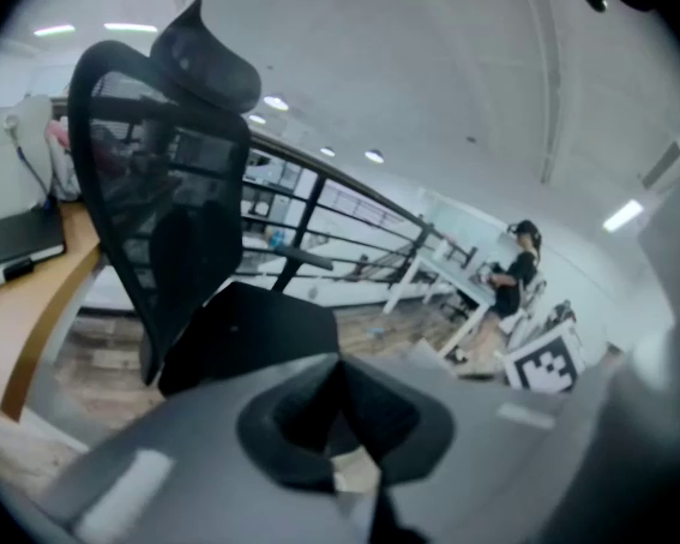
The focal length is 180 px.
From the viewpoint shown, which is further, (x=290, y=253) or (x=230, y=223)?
(x=290, y=253)

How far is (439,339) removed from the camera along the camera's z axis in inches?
75.06

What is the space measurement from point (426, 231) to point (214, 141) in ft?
6.502

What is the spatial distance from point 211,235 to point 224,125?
0.933 feet

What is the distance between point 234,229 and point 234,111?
34.1cm

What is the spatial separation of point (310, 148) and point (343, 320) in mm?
6351

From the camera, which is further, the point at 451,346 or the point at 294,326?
the point at 451,346

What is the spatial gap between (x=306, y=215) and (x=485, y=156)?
4135 mm

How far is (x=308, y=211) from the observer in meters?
1.026

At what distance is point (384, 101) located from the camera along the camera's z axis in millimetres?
2779

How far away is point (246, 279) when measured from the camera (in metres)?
1.083

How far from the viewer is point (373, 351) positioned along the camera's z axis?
1.324 metres

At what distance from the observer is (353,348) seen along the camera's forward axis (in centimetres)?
125.5

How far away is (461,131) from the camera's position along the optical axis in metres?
2.575

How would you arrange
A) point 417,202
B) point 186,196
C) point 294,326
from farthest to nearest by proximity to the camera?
1. point 417,202
2. point 294,326
3. point 186,196

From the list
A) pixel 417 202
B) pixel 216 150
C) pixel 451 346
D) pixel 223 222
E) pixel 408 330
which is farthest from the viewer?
pixel 417 202

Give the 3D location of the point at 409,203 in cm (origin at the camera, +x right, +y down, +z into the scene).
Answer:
(215.4, -210.6, 520.0)

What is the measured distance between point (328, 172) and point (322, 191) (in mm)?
117

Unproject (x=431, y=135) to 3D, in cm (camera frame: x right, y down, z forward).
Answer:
(196.4, -291.5, 308.4)

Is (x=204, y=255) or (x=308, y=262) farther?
(x=308, y=262)

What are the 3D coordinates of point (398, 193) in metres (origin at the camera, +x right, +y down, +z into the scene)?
(1.863, -2.459, 5.314)

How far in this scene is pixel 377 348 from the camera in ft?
4.468

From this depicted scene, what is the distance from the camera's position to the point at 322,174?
3.014ft
